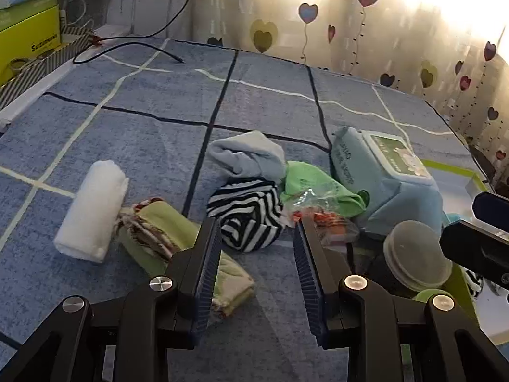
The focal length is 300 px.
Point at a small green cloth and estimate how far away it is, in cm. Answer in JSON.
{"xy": [303, 177], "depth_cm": 32.6}
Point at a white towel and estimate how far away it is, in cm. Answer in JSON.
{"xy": [83, 233], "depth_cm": 20.8}
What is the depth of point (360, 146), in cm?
32.8
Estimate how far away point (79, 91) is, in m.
0.388
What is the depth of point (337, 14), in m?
0.655
